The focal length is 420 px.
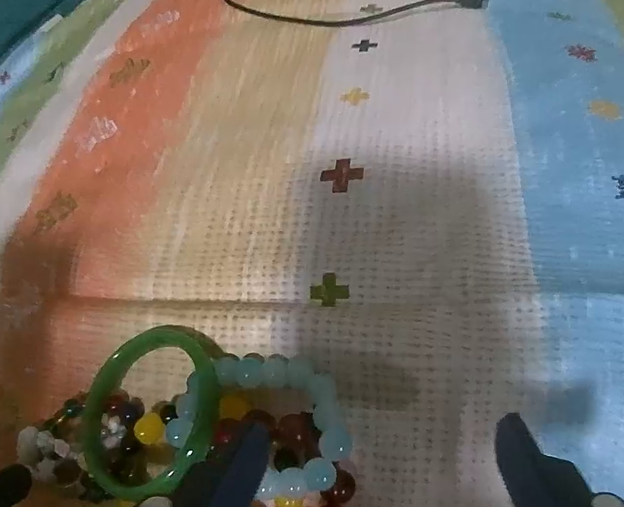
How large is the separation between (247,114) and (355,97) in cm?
6.3

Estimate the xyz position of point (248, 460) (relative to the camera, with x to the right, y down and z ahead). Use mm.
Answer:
(-18, 51, 95)

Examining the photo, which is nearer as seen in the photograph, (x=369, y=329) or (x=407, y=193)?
(x=369, y=329)

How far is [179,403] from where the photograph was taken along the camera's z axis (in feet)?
0.503

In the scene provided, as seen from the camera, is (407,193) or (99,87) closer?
(407,193)

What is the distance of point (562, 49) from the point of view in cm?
21.8

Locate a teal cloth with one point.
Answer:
[4,8]

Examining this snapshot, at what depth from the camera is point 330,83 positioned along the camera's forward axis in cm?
23.3

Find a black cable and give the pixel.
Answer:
[347, 22]

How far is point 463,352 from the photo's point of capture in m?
0.143

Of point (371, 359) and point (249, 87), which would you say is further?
point (249, 87)

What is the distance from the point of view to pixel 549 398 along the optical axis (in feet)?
0.415

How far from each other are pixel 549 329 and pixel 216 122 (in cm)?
20.9

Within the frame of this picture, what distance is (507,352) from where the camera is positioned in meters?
0.138

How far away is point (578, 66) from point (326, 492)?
0.275 m

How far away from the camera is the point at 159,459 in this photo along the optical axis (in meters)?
0.155

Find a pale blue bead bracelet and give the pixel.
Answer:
(322, 407)

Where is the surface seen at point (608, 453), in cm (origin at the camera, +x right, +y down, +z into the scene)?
(10.8, 7.1, 11.2)

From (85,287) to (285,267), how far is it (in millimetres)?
117

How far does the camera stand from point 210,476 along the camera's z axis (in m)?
0.083
